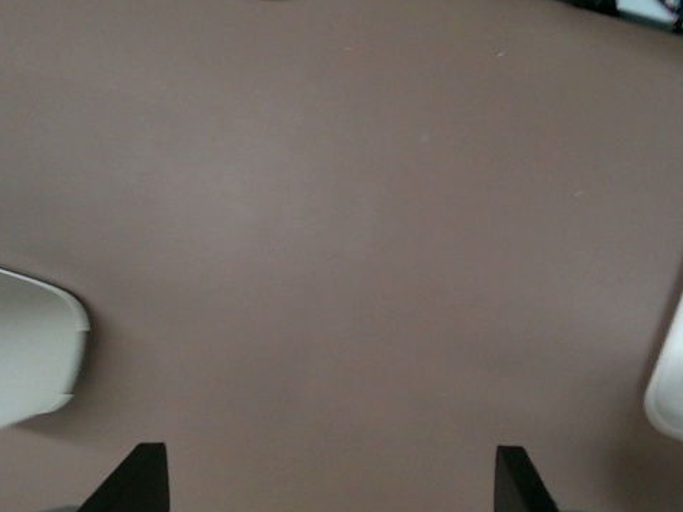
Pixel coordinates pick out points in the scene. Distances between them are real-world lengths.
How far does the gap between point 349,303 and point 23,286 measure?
0.33 meters

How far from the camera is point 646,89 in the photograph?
1.805 feet

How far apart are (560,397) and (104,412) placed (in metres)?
0.48

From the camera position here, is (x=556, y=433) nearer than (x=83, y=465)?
Yes

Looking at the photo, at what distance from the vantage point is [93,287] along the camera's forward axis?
0.60m

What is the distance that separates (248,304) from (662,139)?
0.46 metres

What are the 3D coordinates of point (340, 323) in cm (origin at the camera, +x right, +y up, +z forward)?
(0.0, -7.0, 57.5)

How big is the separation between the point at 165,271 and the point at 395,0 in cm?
37.2

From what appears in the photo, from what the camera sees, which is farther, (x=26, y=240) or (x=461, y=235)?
(x=26, y=240)

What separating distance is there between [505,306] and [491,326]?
0.082 feet

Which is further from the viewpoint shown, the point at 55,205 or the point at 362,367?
the point at 55,205

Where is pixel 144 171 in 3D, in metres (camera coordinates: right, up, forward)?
(-0.210, 0.090, 0.603)

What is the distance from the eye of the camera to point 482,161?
565 mm

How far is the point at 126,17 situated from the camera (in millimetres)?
610

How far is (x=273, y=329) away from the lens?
582mm

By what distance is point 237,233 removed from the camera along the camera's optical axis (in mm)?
590

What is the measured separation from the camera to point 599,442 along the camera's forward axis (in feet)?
1.78

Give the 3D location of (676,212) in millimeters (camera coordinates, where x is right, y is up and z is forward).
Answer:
(338, 43, 543)

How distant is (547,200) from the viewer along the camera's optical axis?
0.56m

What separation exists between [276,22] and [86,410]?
0.46 meters

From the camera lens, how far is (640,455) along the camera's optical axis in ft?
1.77
